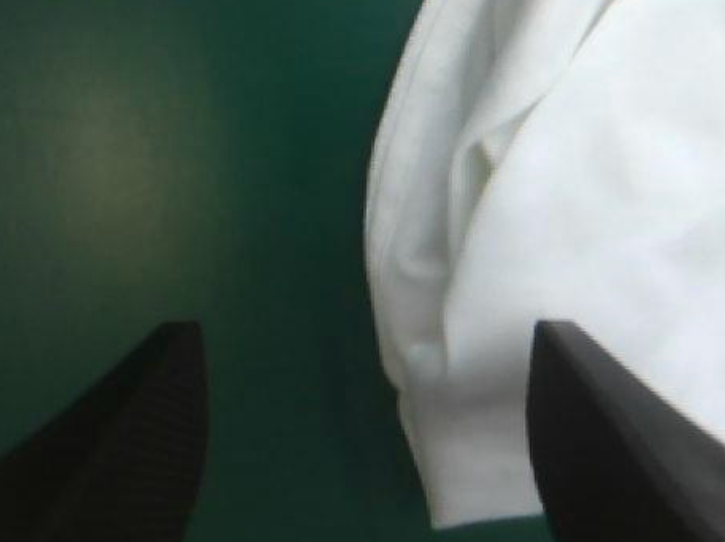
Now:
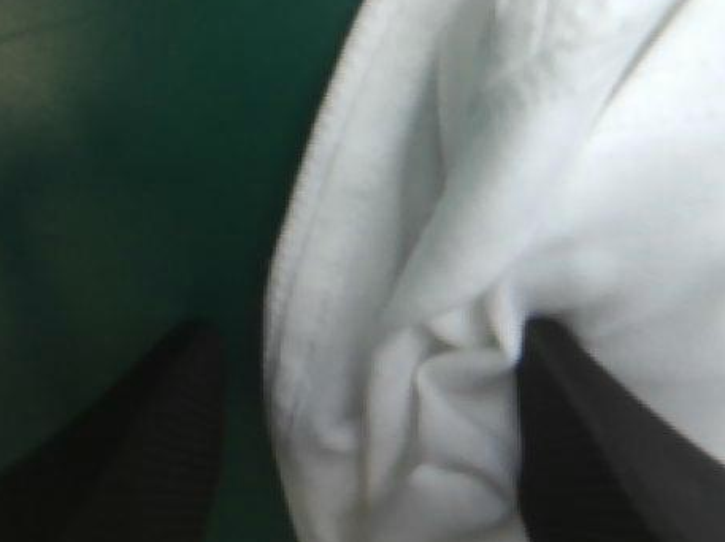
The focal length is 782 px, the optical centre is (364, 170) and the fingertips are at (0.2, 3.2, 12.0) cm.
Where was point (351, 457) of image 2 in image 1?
[422, 284]
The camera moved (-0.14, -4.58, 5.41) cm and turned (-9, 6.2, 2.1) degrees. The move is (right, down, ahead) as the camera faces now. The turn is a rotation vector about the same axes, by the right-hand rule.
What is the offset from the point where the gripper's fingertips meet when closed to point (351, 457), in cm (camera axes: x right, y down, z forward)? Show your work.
Match in image 1: (422, 284)
Lens distortion: small
Corrected for the turn = (422, 284) rotated by (9, -6.2, -2.1) degrees = (339, 160)
Shift in y = 160 - 457 = -297 px
Pixels from centre = 160 - 170 = -10 px
Depth = (focal length * move down - pixels from centre * move ahead) / shift = (782 * (-4.58) - (-10) * 5.41) / (-297) = (-3581.56 - (-54.1)) / (-297) = -3527.46 / (-297) = 11.9 cm
Right of the camera = (x - centre x) * depth / focal length = (351 - 364) * 11.9 / 782 = -0.2 cm
Down from the camera = (y - centre y) * depth / focal length = (457 - 170) * 11.9 / 782 = 4.4 cm
From the fingertips = (right, down, depth) - fingertips = (-0.2, 4.4, 11.9) - (0.2, 3.2, 12.0) = (-0.4, 1.2, -0.1) cm
Would closing now pinch that exact spot? maybe
